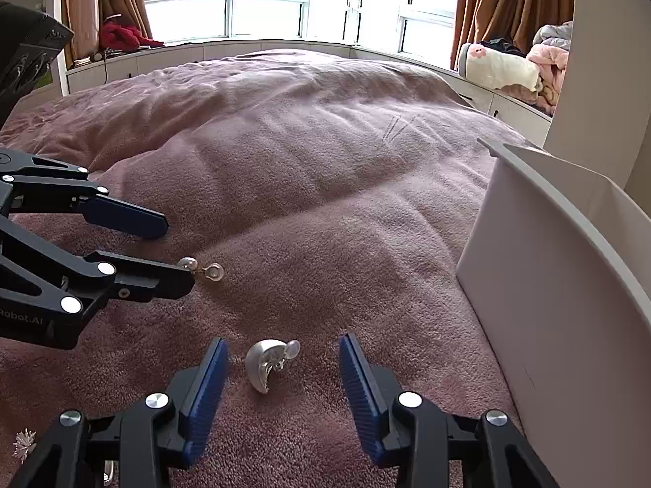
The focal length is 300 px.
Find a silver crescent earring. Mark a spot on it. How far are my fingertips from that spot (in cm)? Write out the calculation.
Where the fingertips would meet: pixel (287, 348), depth ≈ 12.9 cm
Silver crescent earring: pixel (266, 364), depth ≈ 13.2 cm
Ahead = object depth - fingertip depth = 13.2 - 12.9 = 0.3 cm
Right of the fingertips ≈ -0.9 cm
Down from the fingertips ≈ 0.9 cm
Total distance = √(ahead² + right² + down²) = √(0.3² + (-0.9)² + 0.9²) = 1.3 cm
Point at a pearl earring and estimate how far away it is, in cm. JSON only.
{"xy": [213, 272], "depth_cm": 16.9}
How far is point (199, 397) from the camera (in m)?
0.079
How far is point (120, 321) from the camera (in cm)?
14.3
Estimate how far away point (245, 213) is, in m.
0.202
